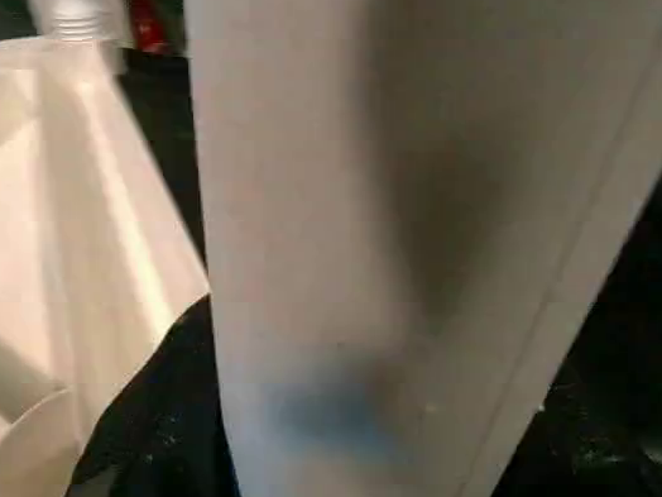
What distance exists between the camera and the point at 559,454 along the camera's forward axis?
0.215ft

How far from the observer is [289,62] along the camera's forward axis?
0.143 ft

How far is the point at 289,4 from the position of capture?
4.1 centimetres

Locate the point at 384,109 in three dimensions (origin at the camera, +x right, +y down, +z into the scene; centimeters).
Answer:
(0.5, -1.2, 4.4)

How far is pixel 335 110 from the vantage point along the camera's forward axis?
0.147ft

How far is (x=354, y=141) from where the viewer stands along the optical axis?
4.6 cm

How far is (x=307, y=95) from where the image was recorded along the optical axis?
0.147 ft

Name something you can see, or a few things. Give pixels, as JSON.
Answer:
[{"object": "shaft", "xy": [406, 211]}]

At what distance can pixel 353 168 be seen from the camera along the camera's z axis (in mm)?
47

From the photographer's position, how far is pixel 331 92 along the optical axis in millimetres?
44
